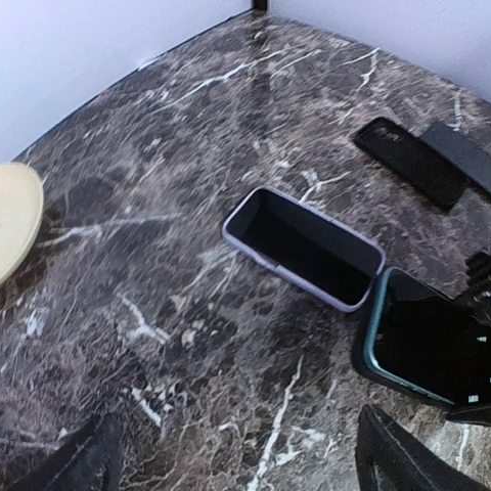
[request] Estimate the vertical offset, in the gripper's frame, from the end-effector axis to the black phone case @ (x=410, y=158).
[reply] 30 millimeters up
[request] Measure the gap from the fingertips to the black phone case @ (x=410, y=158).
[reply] 405 millimeters
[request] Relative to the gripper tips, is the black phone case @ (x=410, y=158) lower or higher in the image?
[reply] higher
